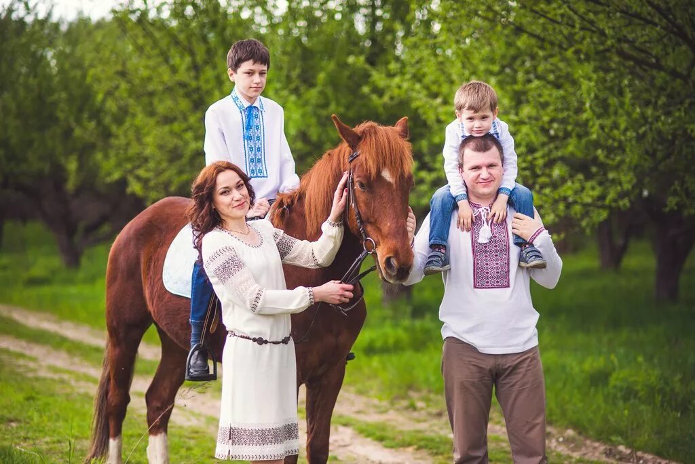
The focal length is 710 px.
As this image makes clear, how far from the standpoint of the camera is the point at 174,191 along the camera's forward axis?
18.4 metres

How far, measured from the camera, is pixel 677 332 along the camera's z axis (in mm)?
9141

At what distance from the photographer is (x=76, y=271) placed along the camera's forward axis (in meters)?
20.6

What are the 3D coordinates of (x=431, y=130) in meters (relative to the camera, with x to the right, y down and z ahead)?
(1.32, -1.60, 11.19)

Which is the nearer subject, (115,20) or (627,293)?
(627,293)

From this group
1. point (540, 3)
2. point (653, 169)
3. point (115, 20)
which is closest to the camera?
point (540, 3)

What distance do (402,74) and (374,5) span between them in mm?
1457

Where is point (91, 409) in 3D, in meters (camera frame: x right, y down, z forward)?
(-2.52, 1.75, 6.99)

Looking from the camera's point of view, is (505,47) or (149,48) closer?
(505,47)

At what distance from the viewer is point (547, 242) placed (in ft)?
11.2

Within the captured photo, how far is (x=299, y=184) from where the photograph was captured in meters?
4.39

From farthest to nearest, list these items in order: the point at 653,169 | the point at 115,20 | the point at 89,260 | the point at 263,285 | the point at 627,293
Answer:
the point at 89,260 → the point at 115,20 → the point at 627,293 → the point at 653,169 → the point at 263,285

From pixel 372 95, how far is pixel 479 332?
7.53m

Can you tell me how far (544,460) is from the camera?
3398 mm

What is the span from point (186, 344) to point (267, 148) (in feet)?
4.54

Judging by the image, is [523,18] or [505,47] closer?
[523,18]

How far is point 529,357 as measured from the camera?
3.44 metres

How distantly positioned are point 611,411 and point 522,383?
3530 mm

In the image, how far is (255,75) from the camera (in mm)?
4383

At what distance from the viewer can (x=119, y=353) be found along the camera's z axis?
17.4 feet

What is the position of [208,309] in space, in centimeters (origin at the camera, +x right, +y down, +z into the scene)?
(-81, 45, 411)

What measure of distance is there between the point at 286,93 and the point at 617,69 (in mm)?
5552

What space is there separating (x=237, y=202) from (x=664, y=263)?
1051 centimetres
